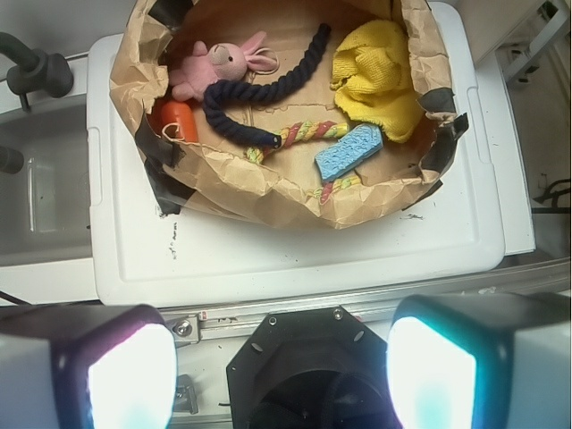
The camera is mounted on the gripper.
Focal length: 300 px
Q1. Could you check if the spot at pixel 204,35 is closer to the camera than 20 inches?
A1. Yes.

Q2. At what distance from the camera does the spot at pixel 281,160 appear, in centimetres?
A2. 28.8 centimetres.

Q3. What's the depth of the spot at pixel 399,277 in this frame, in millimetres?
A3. 274 millimetres, roughly.

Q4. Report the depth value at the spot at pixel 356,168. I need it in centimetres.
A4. Roughly 28.1 centimetres.

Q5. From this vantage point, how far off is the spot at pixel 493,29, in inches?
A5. About 9.8 inches.

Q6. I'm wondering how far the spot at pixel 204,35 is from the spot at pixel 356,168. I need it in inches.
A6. It's about 7.7 inches.

